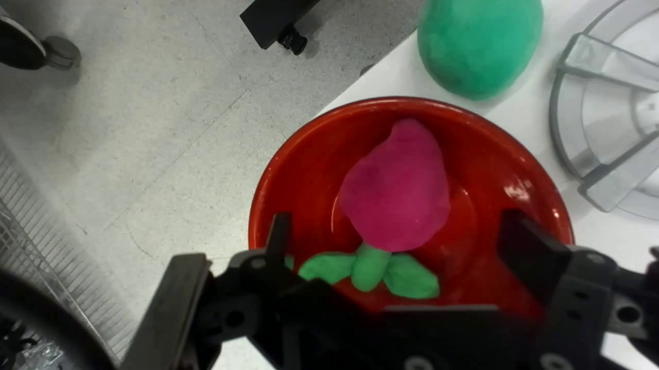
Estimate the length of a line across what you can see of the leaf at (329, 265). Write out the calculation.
Real size ≈ 3.0 cm
Edges: (305, 261), (351, 270)
Size in the image = sqrt((351 - 305)^2 + (270 - 261)^2) = 47 px
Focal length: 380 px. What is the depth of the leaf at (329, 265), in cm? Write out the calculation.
Depth = focal length * real size / size in the image = 380 * 3.0 / 47 = 24.3 cm
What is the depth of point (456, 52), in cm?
18.6
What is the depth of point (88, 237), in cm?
98.3
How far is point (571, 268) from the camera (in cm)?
11.2
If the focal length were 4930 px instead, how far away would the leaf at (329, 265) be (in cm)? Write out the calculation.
Depth = focal length * real size / size in the image = 4930 * 3.0 / 47 = 314.7 cm
